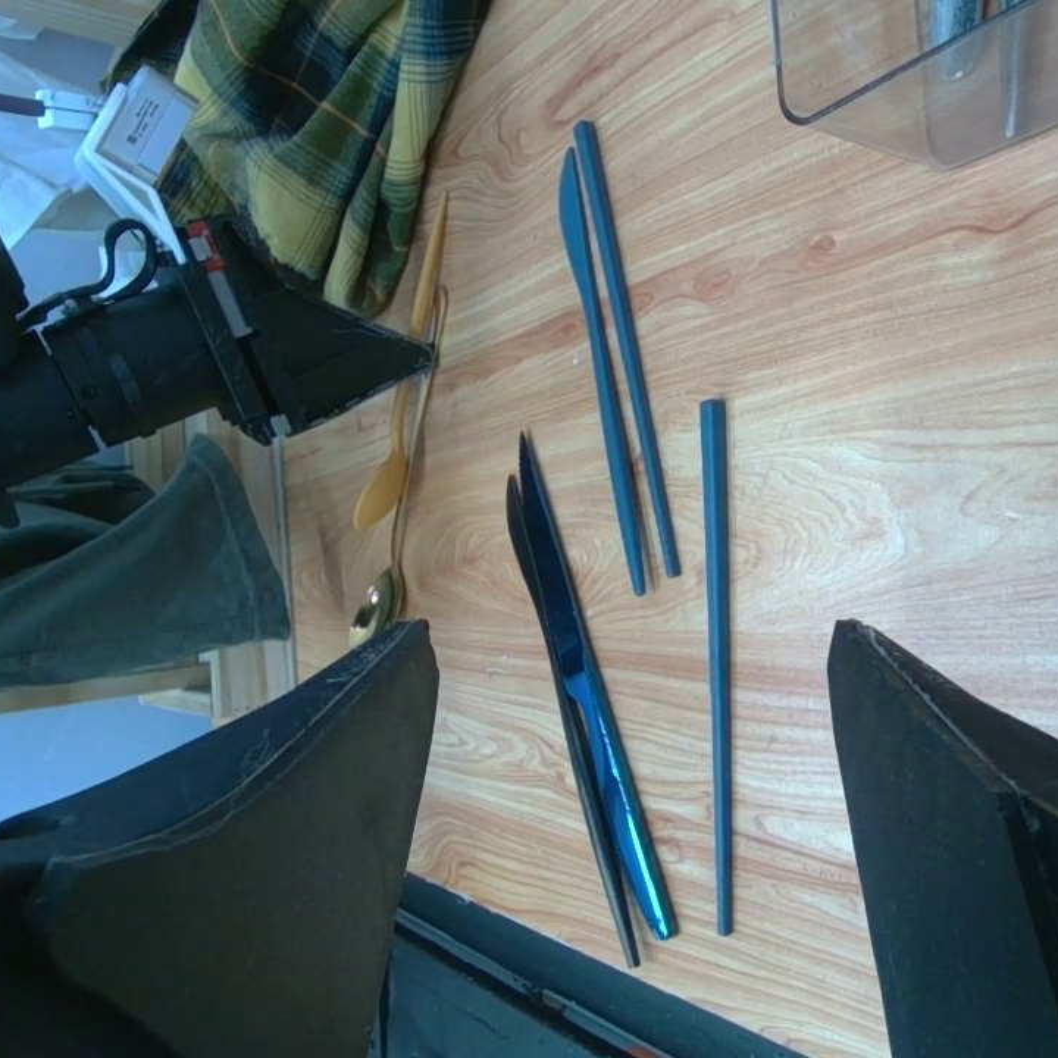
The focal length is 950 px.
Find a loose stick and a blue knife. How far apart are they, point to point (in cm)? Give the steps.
Loose stick: pixel (719, 661), depth ≈ 33.0 cm
Blue knife: pixel (588, 684), depth ≈ 38.8 cm
Gap across the image ≈ 5.1 cm
Depth gap = 38.8 - 33.0 = 5.8 cm
Distance = √(gap across the image² + depth gap²) = √(5.1² + 5.8²) = 7.7 cm
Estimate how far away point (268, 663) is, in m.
0.648
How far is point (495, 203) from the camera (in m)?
0.443
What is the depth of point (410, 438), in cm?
51.3
